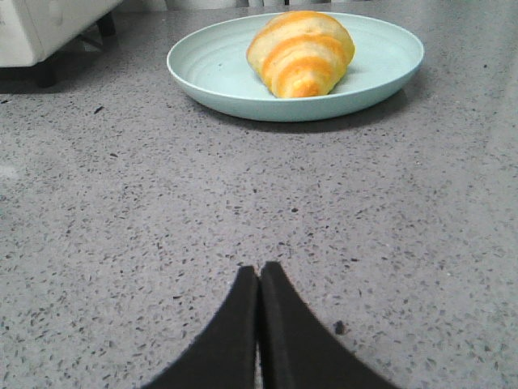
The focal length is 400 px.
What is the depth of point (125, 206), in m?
0.22
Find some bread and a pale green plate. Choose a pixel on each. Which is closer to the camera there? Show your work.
Bread: at (301, 53), depth ≈ 28.4 cm
Pale green plate: at (207, 64), depth ≈ 36.1 cm
Comparison: 28.4 < 36.1
Answer: bread
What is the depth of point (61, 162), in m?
0.26
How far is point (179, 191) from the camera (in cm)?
22.6
